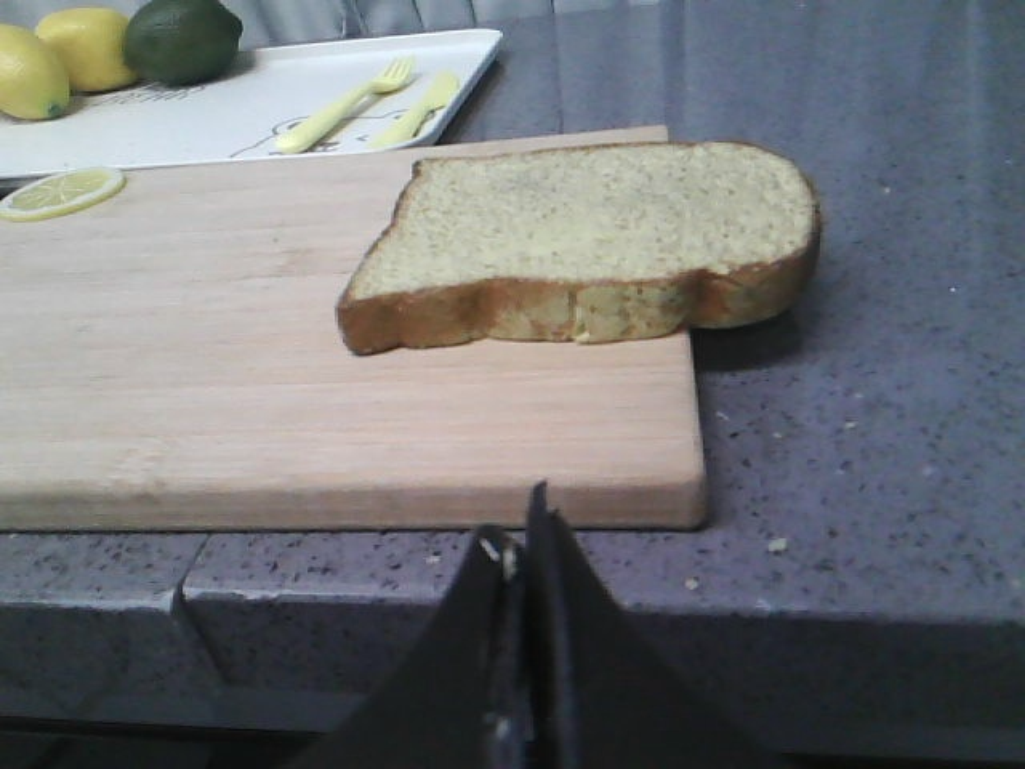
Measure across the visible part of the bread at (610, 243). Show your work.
Real span ≈ 13.9 cm
Edges: (366, 255), (819, 233)
Span in the image = √((819 - 366)² + (255 - 233)²) = 454 px
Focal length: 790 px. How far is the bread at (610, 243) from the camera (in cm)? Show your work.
Distance = focal length · real span / span in the image = 790 · 13.9 / 454 = 24.2 cm
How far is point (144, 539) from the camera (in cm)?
20.9
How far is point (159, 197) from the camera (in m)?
0.378
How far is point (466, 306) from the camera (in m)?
0.234
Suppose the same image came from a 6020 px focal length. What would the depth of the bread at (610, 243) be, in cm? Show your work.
Distance = focal length · real span / span in the image = 6020 · 13.9 / 454 = 184.3 cm
